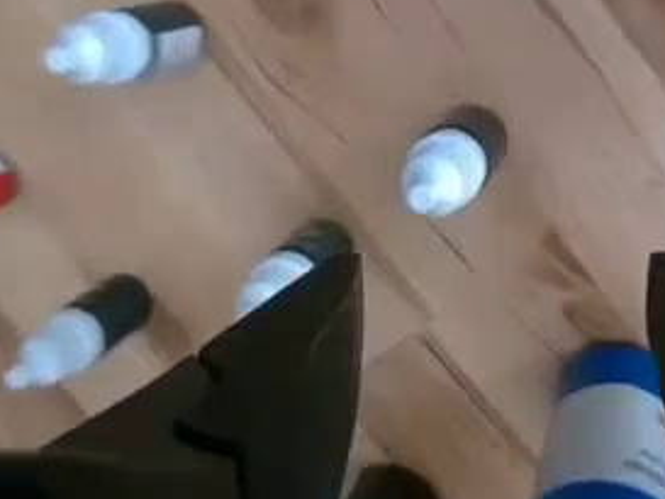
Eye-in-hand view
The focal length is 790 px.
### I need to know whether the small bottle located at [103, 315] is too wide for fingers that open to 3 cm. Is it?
nope

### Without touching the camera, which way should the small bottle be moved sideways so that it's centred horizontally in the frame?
right

